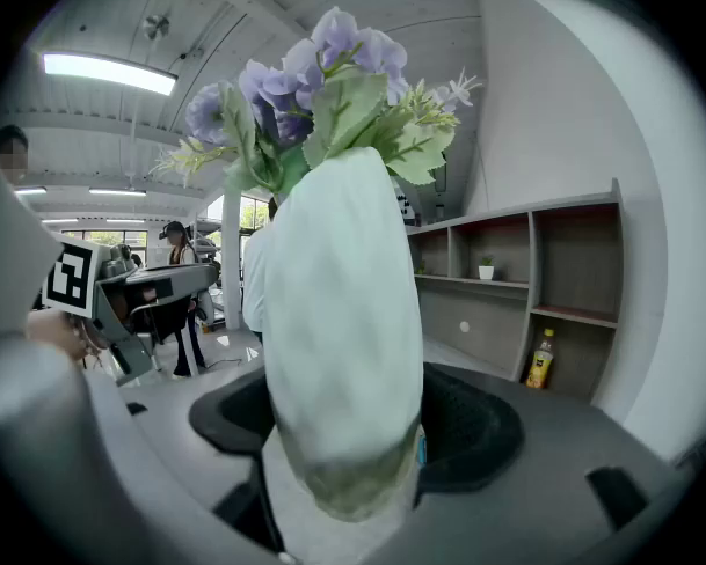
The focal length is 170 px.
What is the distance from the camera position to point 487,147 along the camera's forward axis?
129.3 cm

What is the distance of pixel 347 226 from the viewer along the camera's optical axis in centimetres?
6.0

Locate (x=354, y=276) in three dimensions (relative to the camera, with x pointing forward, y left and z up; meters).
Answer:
(0.059, 0.000, 0.002)

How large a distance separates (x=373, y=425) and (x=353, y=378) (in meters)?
0.022

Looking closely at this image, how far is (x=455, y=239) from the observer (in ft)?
1.949

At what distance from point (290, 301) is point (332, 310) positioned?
15 millimetres

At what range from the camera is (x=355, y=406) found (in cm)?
5.4

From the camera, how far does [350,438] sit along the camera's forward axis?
53mm

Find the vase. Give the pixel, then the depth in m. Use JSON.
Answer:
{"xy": [343, 338], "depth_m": 0.056}

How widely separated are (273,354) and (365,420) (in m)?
0.042

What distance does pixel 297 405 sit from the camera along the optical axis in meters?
0.056

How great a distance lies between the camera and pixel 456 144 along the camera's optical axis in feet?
6.906

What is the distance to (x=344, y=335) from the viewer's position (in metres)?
0.056

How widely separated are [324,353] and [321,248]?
0.118 feet

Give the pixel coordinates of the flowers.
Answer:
(319, 95)

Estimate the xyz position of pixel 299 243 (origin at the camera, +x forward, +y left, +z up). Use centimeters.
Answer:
(6.0, 1.9, 1.4)
